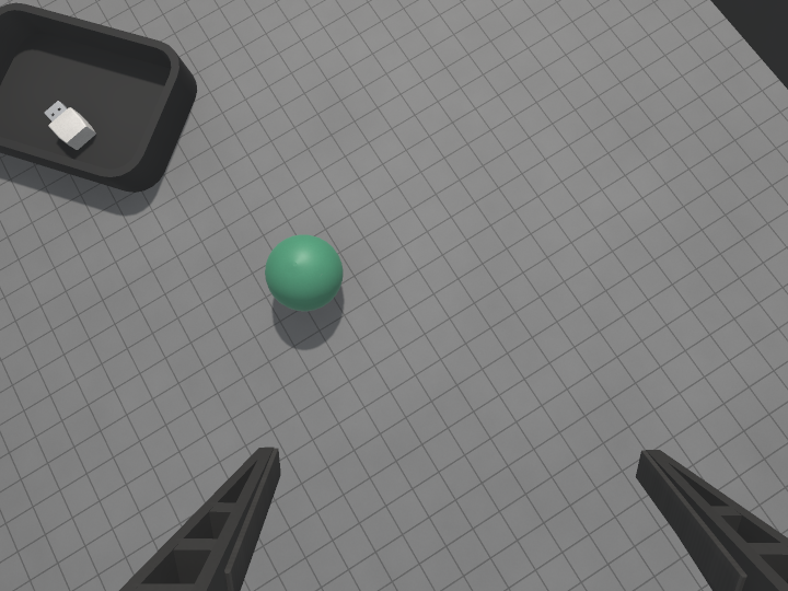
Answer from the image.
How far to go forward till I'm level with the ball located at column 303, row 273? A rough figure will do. About 0.11 meters.
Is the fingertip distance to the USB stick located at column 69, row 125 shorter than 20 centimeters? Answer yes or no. No.
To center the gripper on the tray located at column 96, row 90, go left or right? Left.
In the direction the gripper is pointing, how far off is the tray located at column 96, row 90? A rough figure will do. About 0.21 meters.
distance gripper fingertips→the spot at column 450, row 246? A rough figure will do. About 0.16 meters.
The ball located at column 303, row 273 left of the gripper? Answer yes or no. Yes.
